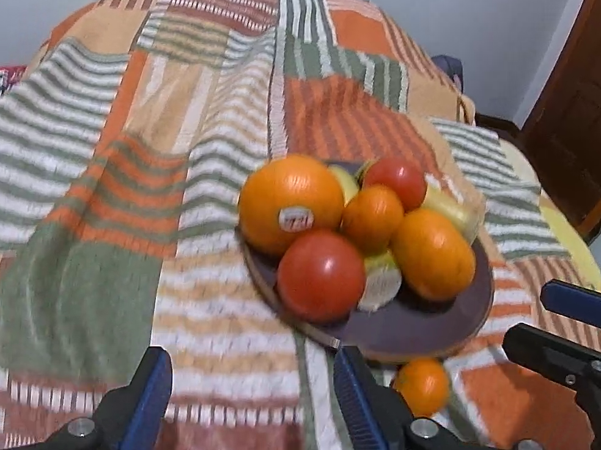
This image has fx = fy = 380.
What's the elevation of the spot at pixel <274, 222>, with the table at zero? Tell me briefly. Its height is 3.9 centimeters.
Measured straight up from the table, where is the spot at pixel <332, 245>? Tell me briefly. Its height is 4.5 centimeters.
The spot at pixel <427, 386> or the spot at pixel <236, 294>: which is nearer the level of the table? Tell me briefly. The spot at pixel <236, 294> is lower.
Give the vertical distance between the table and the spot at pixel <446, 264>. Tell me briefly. It's 4.4 centimeters up.
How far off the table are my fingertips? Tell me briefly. I'd estimate 6.7 centimeters.
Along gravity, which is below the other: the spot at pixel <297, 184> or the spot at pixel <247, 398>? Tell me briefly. The spot at pixel <247, 398> is lower.
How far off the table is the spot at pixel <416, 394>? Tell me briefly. It's 2.4 centimeters up.
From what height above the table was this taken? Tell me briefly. The camera is at 19.2 centimeters.
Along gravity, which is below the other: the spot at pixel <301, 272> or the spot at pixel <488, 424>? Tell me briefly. The spot at pixel <488, 424> is lower.
